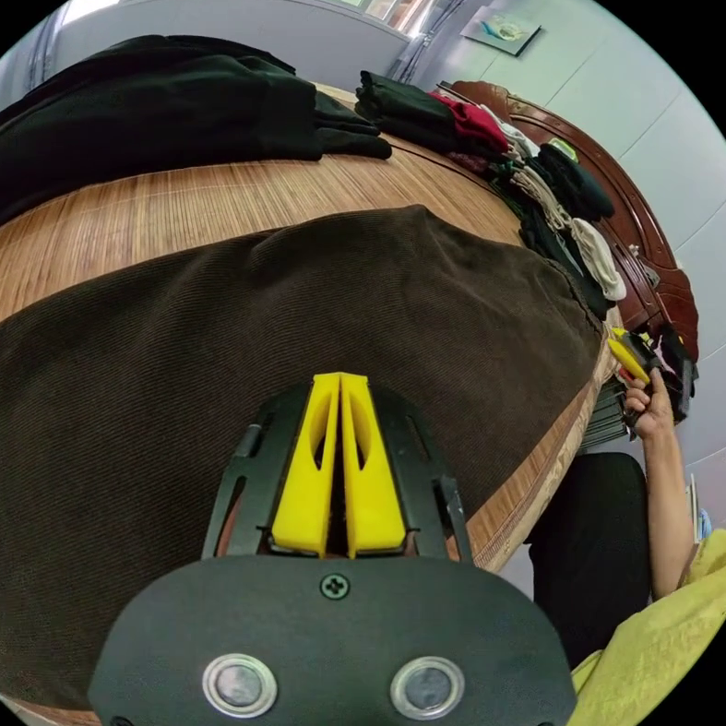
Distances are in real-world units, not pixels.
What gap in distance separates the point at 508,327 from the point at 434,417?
0.721 ft

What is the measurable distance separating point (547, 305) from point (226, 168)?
62.0 cm

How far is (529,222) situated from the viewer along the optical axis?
2.456 feet

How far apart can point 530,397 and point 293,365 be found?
0.984 feet

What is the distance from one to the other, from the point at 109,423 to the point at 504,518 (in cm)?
37.0

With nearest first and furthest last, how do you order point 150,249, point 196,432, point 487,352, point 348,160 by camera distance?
point 196,432, point 150,249, point 487,352, point 348,160

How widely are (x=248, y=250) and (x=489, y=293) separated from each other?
328 millimetres

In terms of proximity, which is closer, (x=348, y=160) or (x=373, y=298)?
(x=373, y=298)

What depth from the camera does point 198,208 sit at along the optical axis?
24.5 centimetres

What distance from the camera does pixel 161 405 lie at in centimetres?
13.6

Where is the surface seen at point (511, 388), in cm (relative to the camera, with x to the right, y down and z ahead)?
(18.2, 2.8, 29.0)

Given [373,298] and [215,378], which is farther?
[373,298]

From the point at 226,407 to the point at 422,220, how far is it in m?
0.354

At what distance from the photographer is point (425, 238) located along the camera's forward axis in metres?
0.331

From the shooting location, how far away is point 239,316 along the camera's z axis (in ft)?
0.606

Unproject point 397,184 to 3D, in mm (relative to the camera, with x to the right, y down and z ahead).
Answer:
(86, -401, 513)

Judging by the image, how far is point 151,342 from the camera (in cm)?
14.7

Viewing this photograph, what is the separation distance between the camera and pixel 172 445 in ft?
0.428

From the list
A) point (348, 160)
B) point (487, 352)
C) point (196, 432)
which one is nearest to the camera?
point (196, 432)

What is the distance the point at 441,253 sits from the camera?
33.9 centimetres

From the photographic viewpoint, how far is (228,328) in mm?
177

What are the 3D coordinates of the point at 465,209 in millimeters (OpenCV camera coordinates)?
(301, -438, 652)
